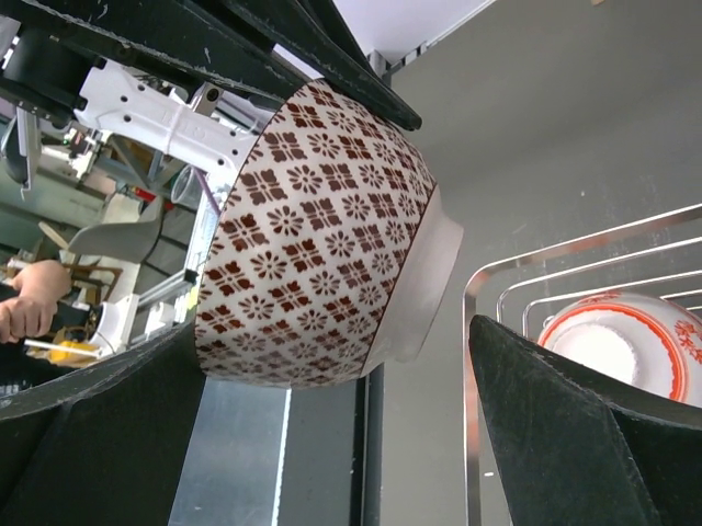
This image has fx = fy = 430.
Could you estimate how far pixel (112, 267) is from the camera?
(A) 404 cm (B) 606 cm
(A)
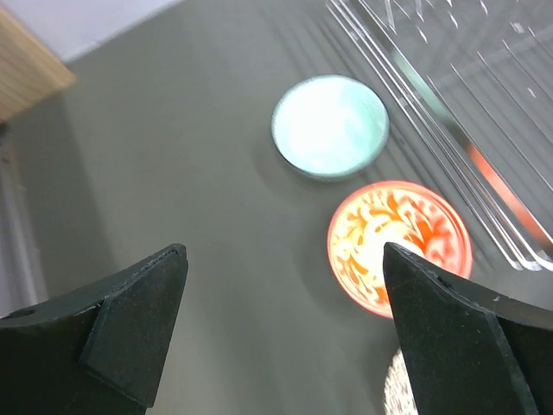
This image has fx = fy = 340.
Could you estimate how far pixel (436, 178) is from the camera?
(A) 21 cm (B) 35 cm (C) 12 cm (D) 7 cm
(B)
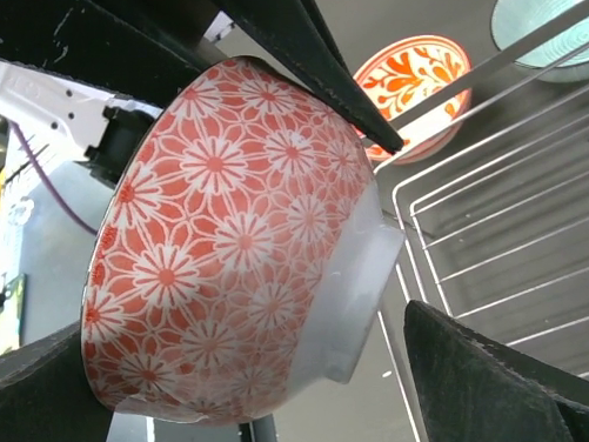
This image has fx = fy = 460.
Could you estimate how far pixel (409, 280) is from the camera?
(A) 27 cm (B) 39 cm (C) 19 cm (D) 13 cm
(B)
